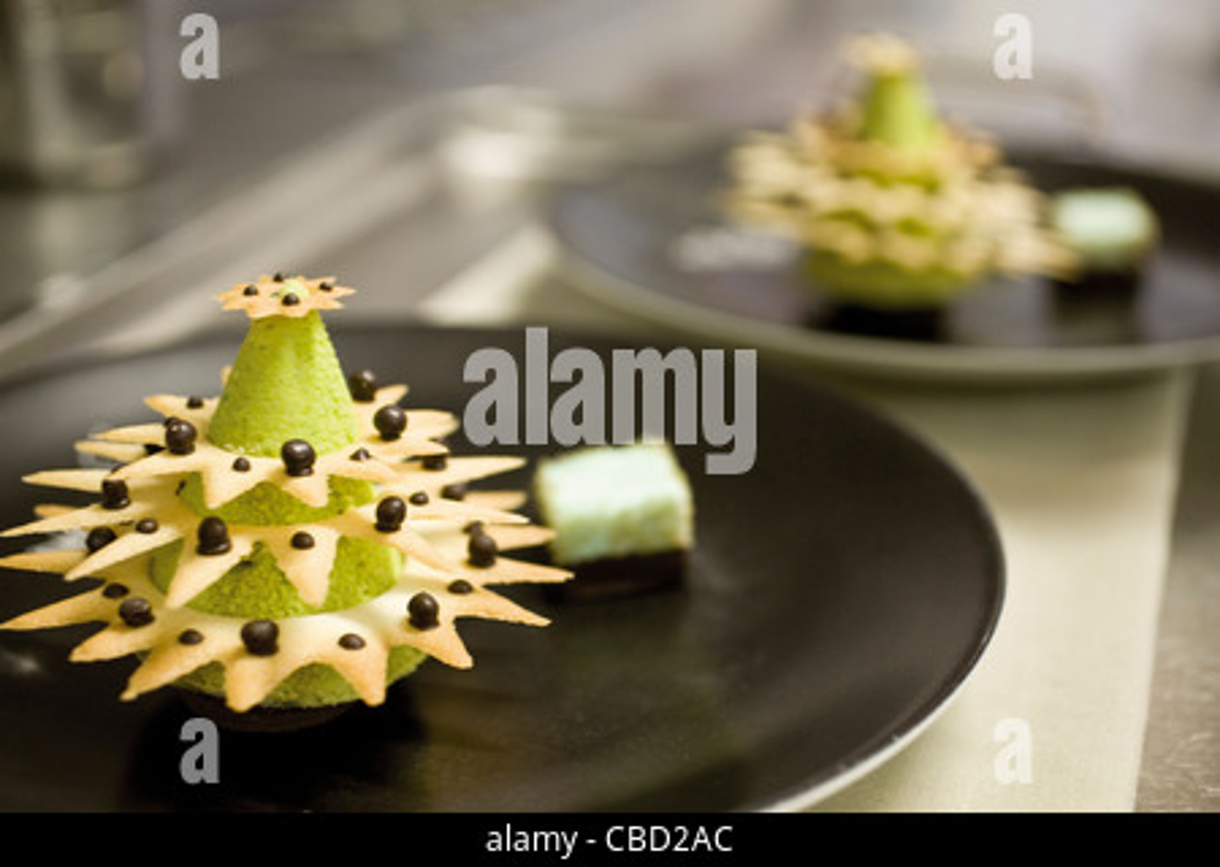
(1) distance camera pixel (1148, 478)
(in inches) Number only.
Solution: 21.7
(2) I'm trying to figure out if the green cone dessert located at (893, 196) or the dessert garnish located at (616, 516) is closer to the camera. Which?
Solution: dessert garnish
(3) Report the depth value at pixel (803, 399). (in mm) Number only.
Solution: 538
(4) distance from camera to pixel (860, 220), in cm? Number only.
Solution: 61.1
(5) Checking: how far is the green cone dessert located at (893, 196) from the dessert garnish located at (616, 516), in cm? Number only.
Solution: 16.6
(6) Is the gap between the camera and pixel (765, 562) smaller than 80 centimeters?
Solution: yes
